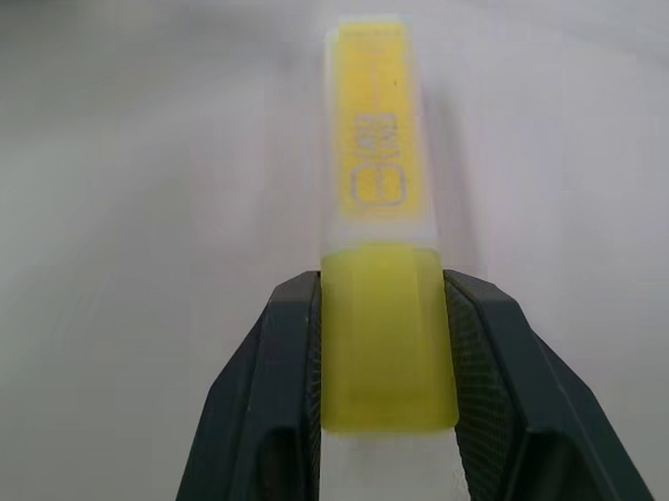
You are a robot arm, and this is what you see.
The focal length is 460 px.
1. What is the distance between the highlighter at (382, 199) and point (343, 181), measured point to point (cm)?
Approximately 0.9 centimeters.
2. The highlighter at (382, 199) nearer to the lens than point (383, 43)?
Yes
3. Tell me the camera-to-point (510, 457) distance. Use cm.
Looks like 6.1 centimeters.
